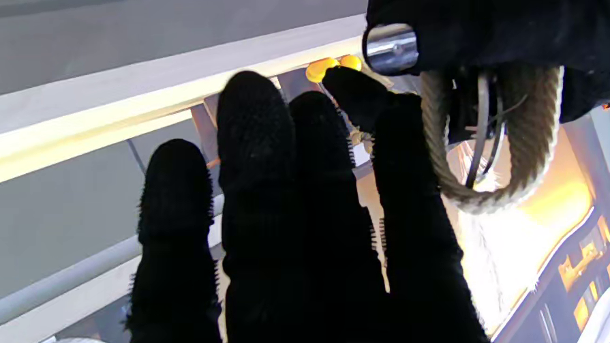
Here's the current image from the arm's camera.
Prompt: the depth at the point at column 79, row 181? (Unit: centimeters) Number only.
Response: 35.7

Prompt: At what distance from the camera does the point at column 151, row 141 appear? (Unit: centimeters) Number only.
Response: 38.9

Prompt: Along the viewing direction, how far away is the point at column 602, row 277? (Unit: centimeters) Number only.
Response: 77.4

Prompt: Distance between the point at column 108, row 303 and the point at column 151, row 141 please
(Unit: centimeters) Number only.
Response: 15.2

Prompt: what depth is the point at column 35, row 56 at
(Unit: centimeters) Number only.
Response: 35.4

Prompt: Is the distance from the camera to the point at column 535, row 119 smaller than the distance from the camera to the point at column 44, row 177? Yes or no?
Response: yes

